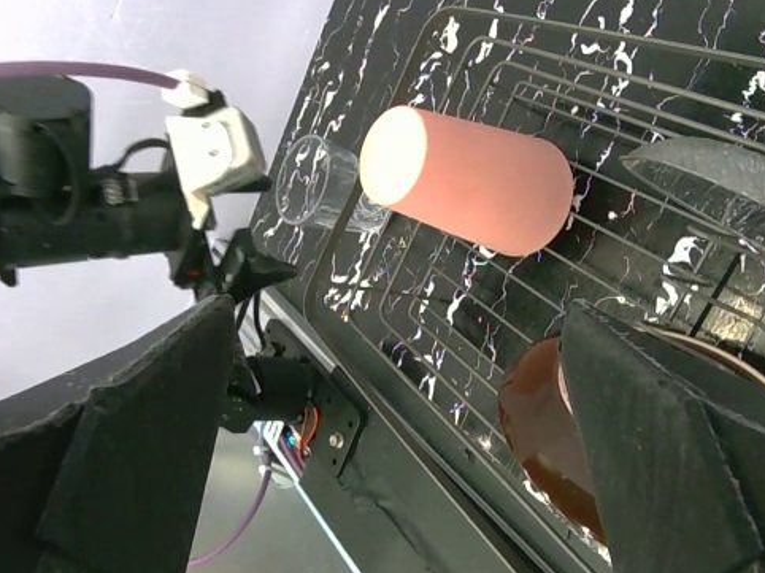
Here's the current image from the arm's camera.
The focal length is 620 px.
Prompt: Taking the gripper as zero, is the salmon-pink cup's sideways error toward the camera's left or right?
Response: Right

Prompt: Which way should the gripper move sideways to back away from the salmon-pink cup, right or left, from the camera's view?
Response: Left

